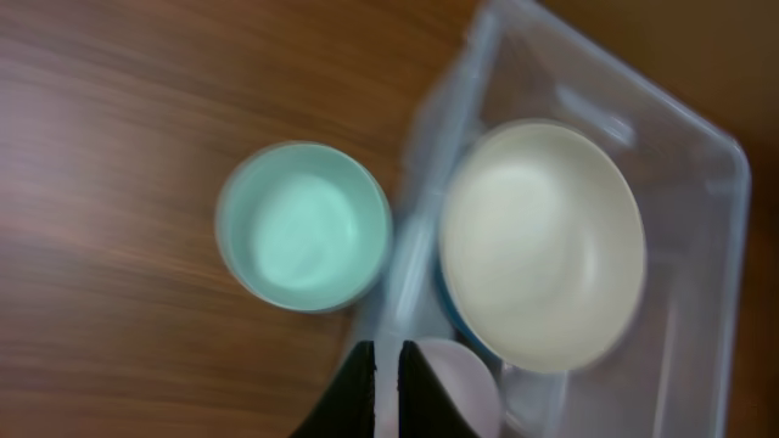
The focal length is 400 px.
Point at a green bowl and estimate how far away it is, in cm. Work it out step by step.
Position in the image: (304, 219)
Edges: (266, 299), (340, 152)
Size in the image = √((340 − 266)² + (299 − 152)²) = 165 px
Real size ≈ 12.6 cm
Depth = focal length × real size / size in the image = 400 × 12.6 / 165 = 30.5 cm
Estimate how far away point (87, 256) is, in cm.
27.1
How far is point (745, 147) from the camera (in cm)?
57.9
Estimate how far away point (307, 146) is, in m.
0.296
